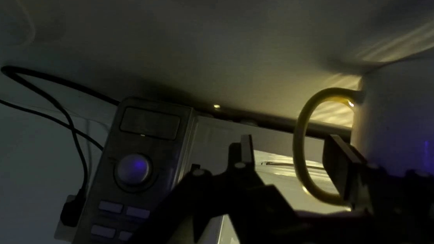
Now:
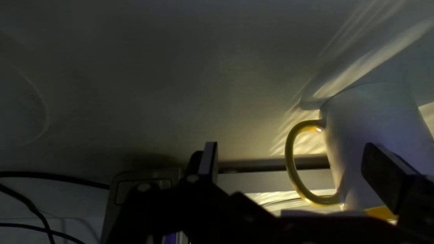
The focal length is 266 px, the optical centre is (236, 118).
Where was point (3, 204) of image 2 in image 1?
[30, 96]
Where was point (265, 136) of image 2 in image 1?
[290, 95]
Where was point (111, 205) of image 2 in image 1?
[115, 128]
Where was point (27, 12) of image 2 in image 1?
out of view
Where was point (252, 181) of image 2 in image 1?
[265, 136]
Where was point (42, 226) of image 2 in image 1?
[67, 122]
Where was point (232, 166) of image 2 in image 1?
[248, 115]
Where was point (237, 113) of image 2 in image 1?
[260, 63]
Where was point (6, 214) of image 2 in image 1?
[35, 105]
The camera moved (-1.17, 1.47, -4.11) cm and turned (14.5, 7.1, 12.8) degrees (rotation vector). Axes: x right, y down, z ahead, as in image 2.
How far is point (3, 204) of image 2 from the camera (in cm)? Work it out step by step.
Match in image 1: (30, 96)
Lens distortion: small
With the camera's turn undone = (30, 96) rotated by (-14.5, -7.1, -12.8) degrees = (-29, 223)
Shift in x = -29 - 3 = -32 px
Pixels from centre = -29 - 236 = -265 px
Depth = (focal length · move right - pixels from centre · move ahead) / shift = (266 · (-1.17) - (-265) · (-4.11)) / (-32) = (-311.22 - 1089.15) / (-32) = -1400.37 / (-32) = 43.8 cm
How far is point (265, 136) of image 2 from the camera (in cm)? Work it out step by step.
Match in image 1: (290, 95)
Lens distortion: small
With the camera's turn undone = (290, 95) rotated by (-14.5, -7.1, -12.8) degrees = (258, 154)
Shift in y = 154 - 136 = 18 px
Pixels from centre = 154 - 118 = 36 px
Depth = (focal length · move down - pixels from centre · move ahead) / shift = (266 · 1.47 - 36 · (-4.11)) / 18 = (391.02 - (-147.96)) / 18 = 538.98 / 18 = 29.9 cm
